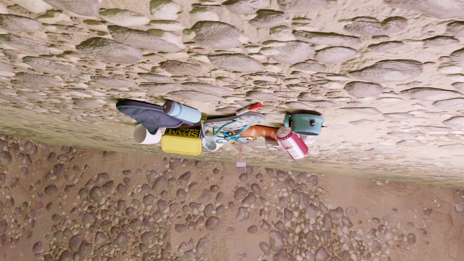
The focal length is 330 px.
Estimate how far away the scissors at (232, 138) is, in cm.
111.7
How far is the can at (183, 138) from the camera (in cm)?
116.0
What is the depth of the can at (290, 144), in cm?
108.1
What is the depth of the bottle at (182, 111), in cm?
94.9
